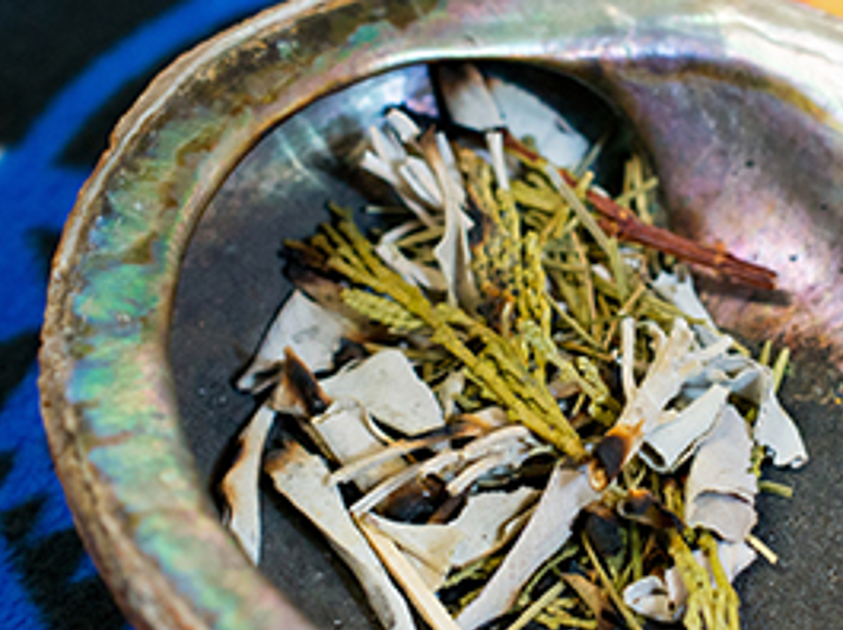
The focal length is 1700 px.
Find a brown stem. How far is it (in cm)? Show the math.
Position in the image: (663, 237)
Endpoints: (507, 147), (774, 287)
Size in the image = sqrt((774 - 507)^2 + (287 - 147)^2) = 301 px
Actual size: about 3.5 cm
Depth = focal length * actual size / size in the image = 1700 * 3.5 / 301 = 19.8 cm
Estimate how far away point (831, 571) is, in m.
0.18
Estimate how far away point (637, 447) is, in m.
0.18
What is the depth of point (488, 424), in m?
0.18
